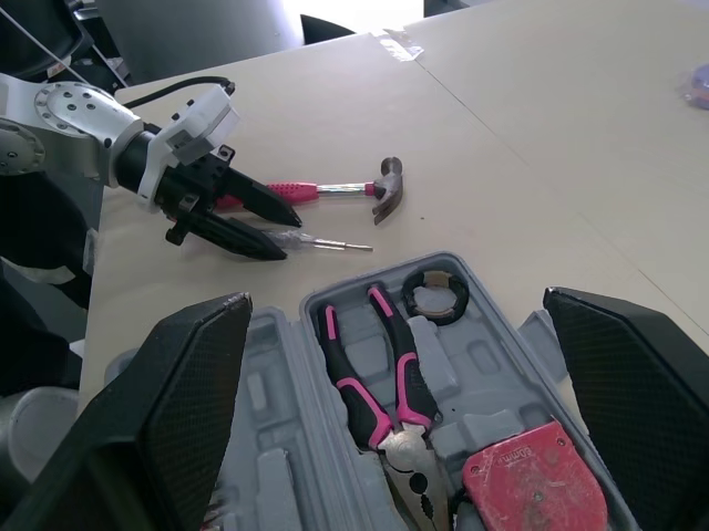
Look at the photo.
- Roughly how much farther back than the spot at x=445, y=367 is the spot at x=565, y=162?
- 6.1 inches
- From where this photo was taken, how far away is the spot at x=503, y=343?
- 10.6 inches
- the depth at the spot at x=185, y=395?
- 2.5 inches
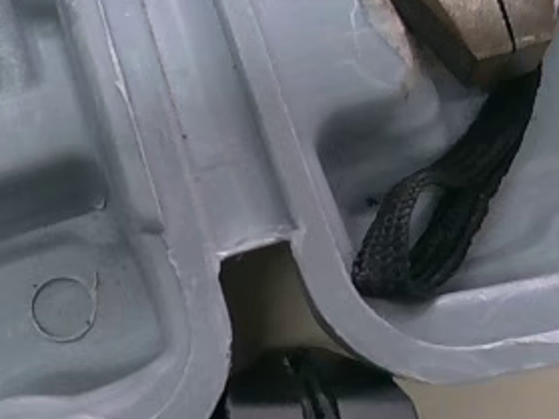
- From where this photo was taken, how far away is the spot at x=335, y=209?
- 3.8 inches
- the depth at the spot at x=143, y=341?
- 4.1 inches
